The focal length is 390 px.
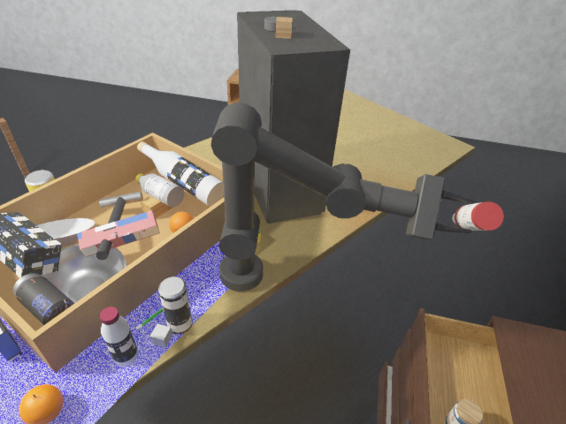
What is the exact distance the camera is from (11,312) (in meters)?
0.72

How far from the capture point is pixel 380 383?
1538 millimetres

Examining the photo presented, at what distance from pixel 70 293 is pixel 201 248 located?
1.016 ft

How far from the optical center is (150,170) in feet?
4.18

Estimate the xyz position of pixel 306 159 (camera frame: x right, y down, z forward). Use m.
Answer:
(0.045, -0.100, 0.746)

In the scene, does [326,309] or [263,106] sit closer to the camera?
[263,106]

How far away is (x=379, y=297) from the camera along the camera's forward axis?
2.08 metres

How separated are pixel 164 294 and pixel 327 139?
53.5 centimetres

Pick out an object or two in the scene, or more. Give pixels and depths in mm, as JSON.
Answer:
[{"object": "bottle", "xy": [185, 174], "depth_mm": 1061}, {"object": "jar", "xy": [41, 297], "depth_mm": 743}, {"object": "hammer", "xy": [115, 216], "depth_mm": 986}, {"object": "can", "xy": [176, 305], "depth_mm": 768}]

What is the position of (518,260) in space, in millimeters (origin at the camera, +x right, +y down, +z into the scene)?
(1401, 286, 2331)

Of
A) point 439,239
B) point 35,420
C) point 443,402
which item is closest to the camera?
point 35,420

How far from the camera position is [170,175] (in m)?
1.08

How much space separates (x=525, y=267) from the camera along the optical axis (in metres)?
2.29

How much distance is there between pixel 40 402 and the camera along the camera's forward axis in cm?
66.3

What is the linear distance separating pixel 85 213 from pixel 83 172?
4.59 inches

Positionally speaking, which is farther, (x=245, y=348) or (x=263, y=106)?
(x=245, y=348)

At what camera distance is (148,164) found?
4.110 feet

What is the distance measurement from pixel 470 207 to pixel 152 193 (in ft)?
2.61
